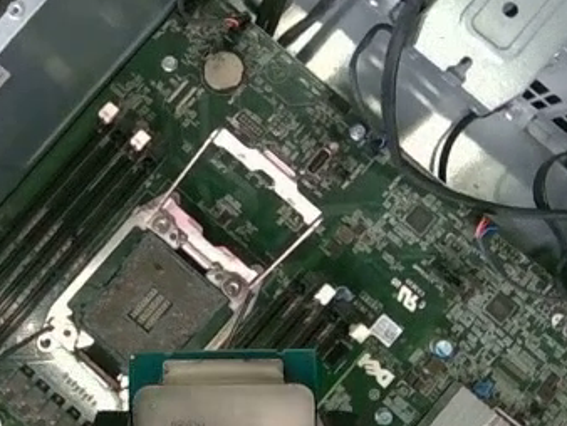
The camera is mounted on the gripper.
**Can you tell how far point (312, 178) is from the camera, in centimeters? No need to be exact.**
34 cm

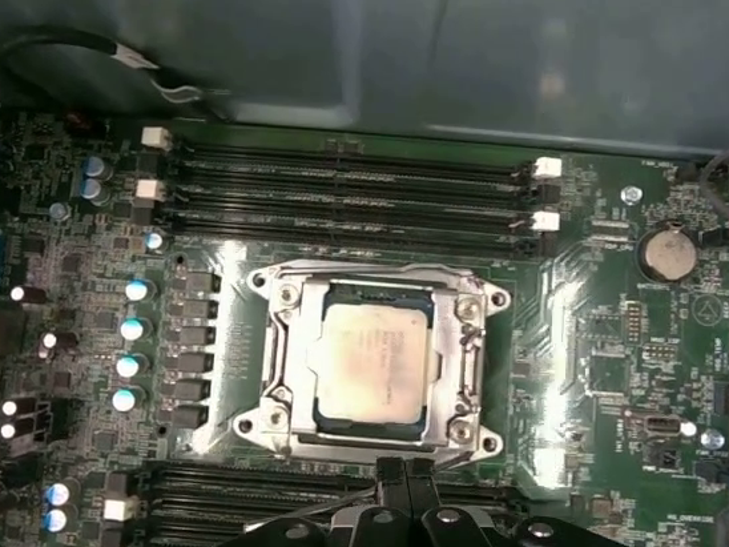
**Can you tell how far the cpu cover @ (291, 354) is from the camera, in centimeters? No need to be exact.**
20 cm

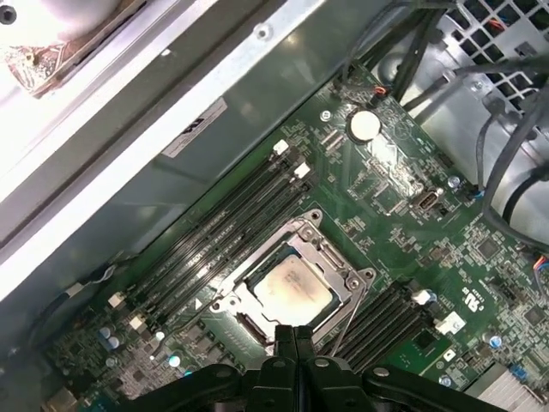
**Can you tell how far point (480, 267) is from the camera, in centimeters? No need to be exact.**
24 cm

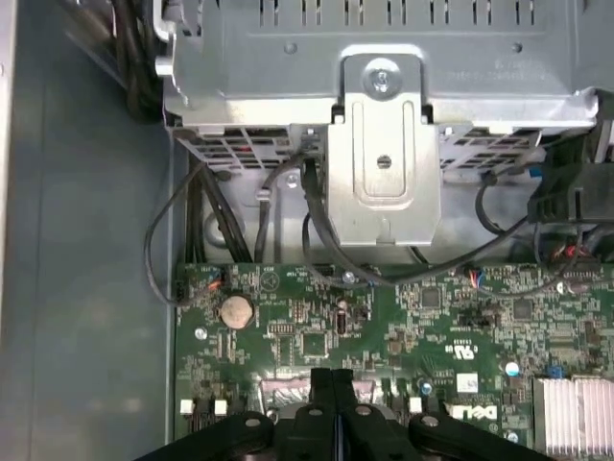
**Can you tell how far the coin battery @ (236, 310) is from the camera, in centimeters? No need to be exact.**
24 cm

